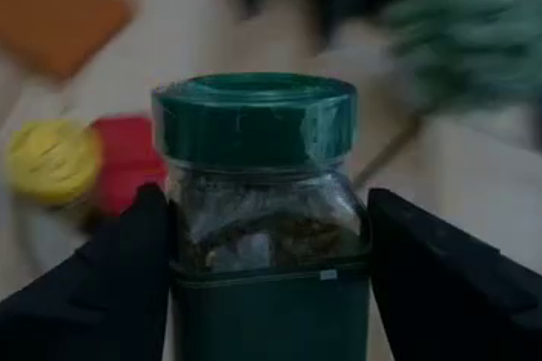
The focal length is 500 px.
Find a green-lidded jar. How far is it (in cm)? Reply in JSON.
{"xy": [254, 131], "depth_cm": 8.8}
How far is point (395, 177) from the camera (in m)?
0.466
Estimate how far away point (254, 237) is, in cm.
9.5
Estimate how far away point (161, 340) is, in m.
0.085
